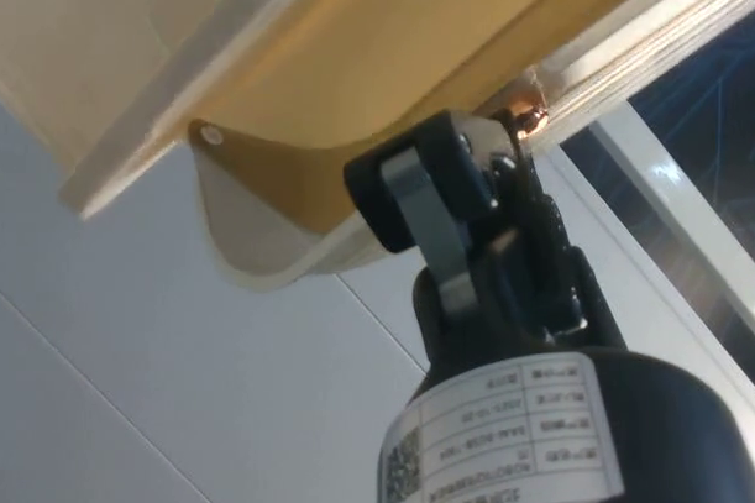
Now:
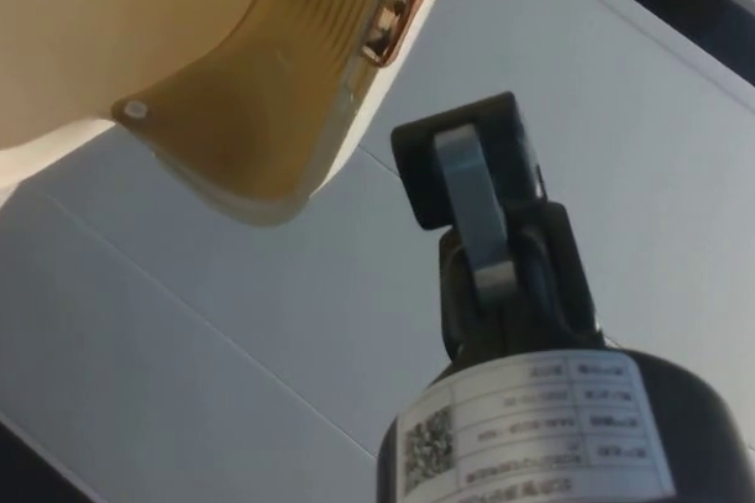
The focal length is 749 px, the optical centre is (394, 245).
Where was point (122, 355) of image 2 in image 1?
out of view
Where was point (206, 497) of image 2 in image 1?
out of view
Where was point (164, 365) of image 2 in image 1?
out of view
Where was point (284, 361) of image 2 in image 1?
[83, 345]
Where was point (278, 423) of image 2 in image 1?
[62, 410]
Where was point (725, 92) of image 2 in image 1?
[551, 163]
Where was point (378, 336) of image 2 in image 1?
[194, 332]
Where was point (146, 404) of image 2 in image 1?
out of view
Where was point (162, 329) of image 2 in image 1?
out of view
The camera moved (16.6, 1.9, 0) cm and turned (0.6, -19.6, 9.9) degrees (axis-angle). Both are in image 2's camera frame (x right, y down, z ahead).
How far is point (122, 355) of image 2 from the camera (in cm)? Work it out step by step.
Match in image 1: out of view, so can't triangulate
Depth by eye ≈ 138.9 cm
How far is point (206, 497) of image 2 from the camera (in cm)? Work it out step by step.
Match in image 1: out of view, so can't triangulate
Depth by eye ≈ 140.9 cm
